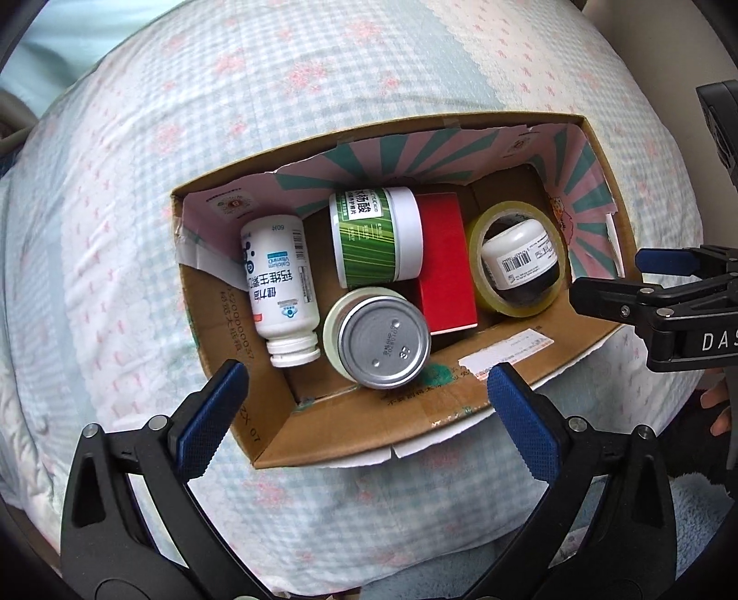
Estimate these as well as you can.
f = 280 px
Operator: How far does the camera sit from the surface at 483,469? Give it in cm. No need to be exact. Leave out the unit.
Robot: 22
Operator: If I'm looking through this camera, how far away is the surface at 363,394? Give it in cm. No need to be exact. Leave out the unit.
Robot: 20
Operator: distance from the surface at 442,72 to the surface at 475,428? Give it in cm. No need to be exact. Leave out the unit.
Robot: 37
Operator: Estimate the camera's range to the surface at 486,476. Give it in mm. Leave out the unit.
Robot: 221
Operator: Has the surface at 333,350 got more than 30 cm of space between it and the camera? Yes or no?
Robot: No.
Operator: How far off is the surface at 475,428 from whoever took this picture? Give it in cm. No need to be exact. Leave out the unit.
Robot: 23
